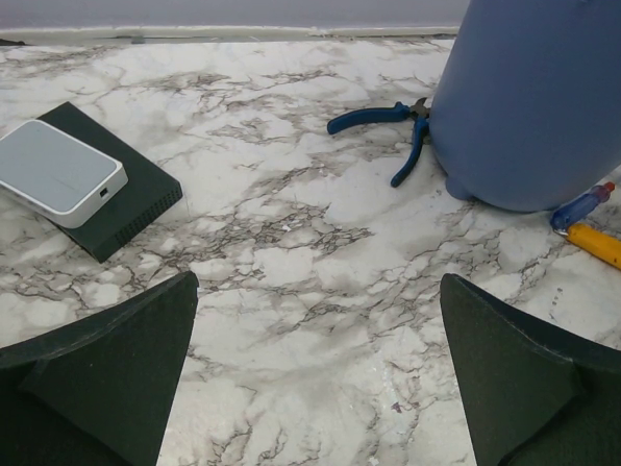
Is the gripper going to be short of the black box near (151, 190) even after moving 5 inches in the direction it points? Yes.
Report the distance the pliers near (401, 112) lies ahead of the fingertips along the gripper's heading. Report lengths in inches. About 14.2 inches.
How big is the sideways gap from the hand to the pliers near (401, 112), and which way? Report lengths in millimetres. Probably 88 millimetres right.
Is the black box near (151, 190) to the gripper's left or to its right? My answer: left.
